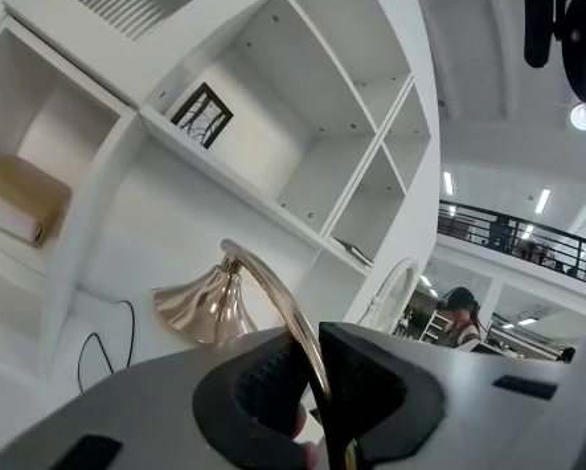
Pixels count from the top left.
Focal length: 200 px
camera range to the spot at (340, 241) (m): 0.51
the spot at (474, 232) depth (from camera) (m): 3.33
estimated depth of the spot at (443, 179) (m): 4.39
depth separation the spot at (180, 183) to the spot at (429, 244) (m): 1.37
the spot at (319, 209) camera depth (m): 0.47
